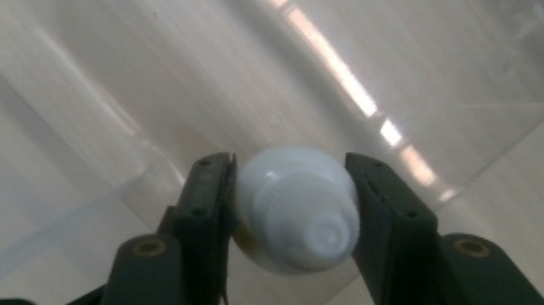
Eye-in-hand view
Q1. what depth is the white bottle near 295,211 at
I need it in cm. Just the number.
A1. 7.7

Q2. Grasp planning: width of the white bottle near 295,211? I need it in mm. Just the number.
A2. 27

